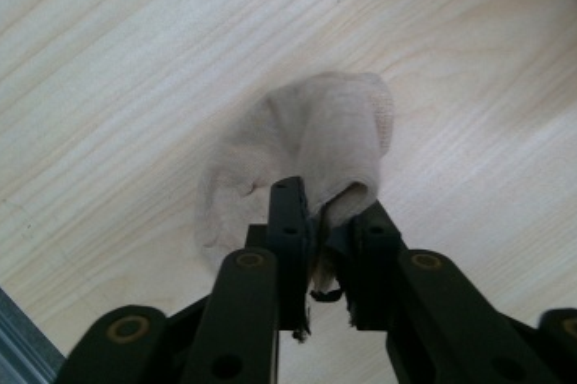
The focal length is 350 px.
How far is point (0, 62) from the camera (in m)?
0.15
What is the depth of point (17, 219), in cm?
15.9
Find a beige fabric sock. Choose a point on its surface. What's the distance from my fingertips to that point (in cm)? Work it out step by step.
Where the fingertips would meet: at (316, 213), depth ~ 11.4 cm
Beige fabric sock: at (316, 151), depth ~ 9.9 cm
Forward = object depth - fingertip depth = 9.9 - 11.4 = -1.5 cm
Right of the fingertips ~ -0.1 cm
Down from the fingertips ~ -1.8 cm
Total distance = sqrt(forward**2 + right**2 + down**2) = sqrt((-1.5)**2 + (-0.1)**2 + (-1.8)**2) = 2.3 cm
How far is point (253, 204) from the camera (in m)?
0.15
